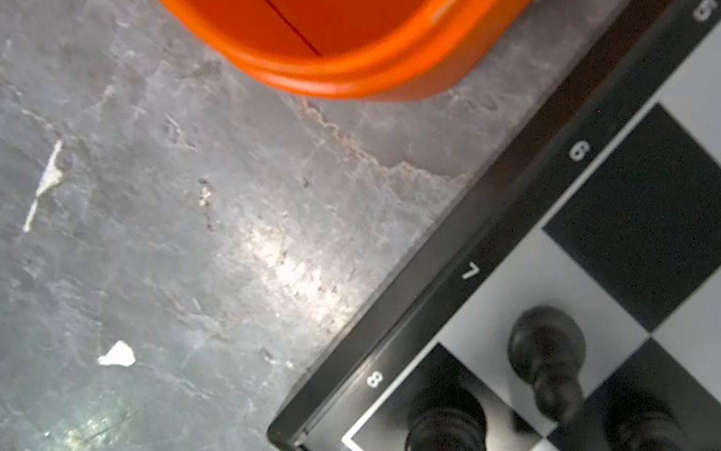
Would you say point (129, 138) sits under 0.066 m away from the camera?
no
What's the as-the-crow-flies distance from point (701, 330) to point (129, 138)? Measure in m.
0.136 m
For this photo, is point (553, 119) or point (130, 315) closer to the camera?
point (553, 119)
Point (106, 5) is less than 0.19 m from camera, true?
yes
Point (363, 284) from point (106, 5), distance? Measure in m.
0.084 m
